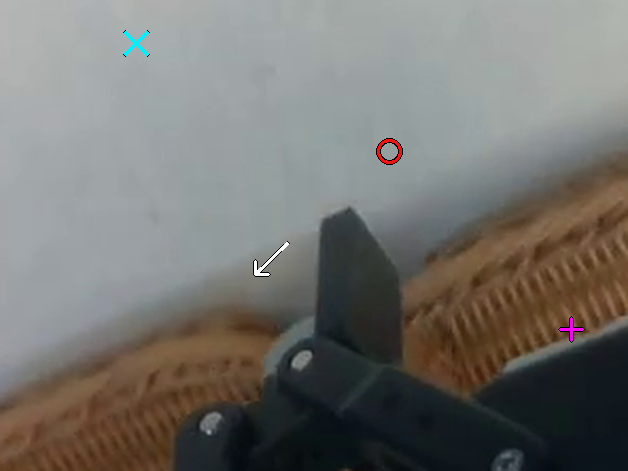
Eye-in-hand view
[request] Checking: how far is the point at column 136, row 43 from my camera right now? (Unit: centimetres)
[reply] Its depth is about 44.5 centimetres.
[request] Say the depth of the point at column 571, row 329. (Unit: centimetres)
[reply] Looks like 48.2 centimetres.
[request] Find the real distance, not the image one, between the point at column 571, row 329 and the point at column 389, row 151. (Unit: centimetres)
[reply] I get 9.9 centimetres.
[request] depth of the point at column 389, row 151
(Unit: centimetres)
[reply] The point at column 389, row 151 sits about 46.2 centimetres away.
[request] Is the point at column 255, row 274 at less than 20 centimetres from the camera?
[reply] no
